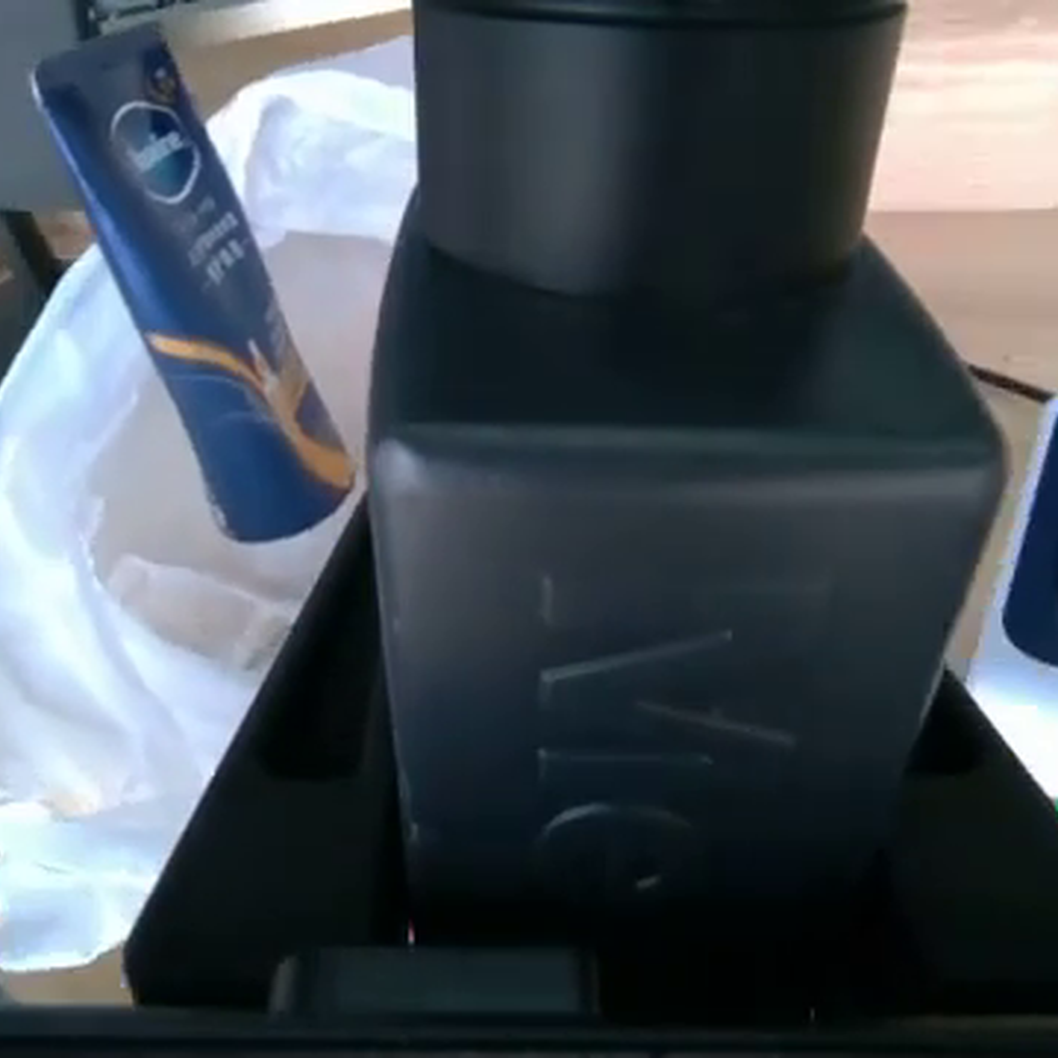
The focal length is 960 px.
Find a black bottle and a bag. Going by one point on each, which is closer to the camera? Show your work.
Black bottle: pixel (686, 445), depth ≈ 5.3 cm
Bag: pixel (60, 627), depth ≈ 26.7 cm
Depths: 5.3 < 26.7
Closer: black bottle
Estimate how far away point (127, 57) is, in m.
0.292
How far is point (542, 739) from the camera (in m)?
0.065
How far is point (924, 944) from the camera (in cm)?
6.8
